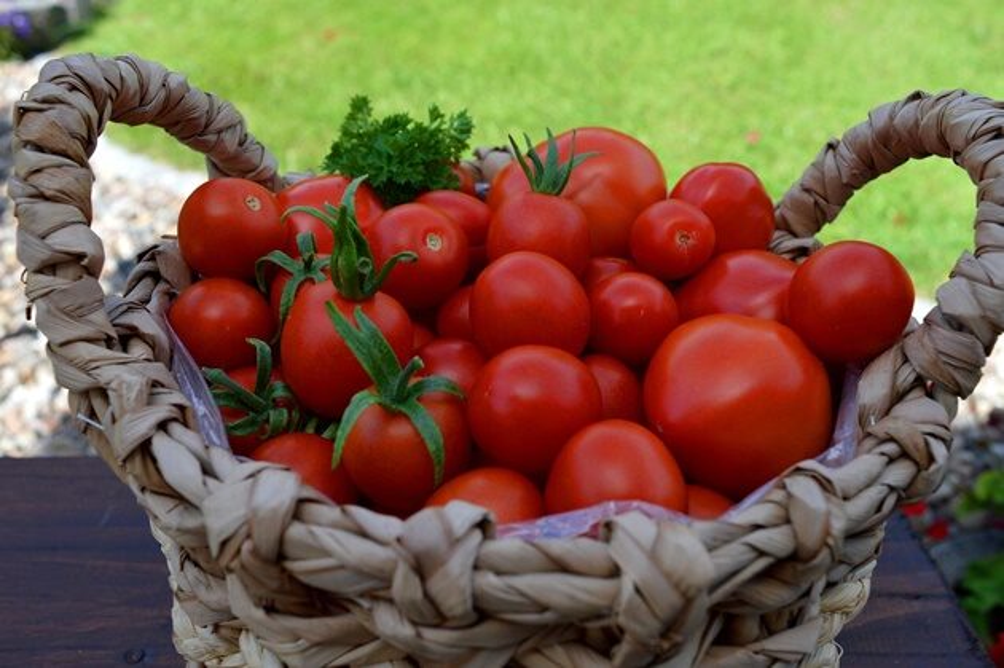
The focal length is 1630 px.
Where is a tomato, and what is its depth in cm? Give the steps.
Position in the image: (737, 400)
Edge pixels: (649, 365), (829, 437)
Apparent size = √((829 - 649)² + (437 - 365)²) = 194 px
Physical size ≈ 6.3 cm
Depth = focal length × physical size / apparent size = 1630 × 6.3 / 194 = 52.9 cm
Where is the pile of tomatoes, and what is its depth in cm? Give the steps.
Position in the image: (526, 332)
Edge pixels: (169, 319), (896, 338)
Apparent size = √((896 - 169)² + (338 - 319)²) = 727 px
Physical size ≈ 24.5 cm
Depth = focal length × physical size / apparent size = 1630 × 24.5 / 727 = 54.9 cm
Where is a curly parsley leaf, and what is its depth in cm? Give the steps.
Position in the image: (399, 150)
Edge pixels: (330, 150), (464, 150)
Apparent size = 464 - 330 = 134 px
Physical size ≈ 5.3 cm
Depth = focal length × physical size / apparent size = 1630 × 5.3 / 134 = 64.5 cm
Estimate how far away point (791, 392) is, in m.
0.527
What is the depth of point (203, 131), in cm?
62.3
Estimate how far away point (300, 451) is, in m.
0.524
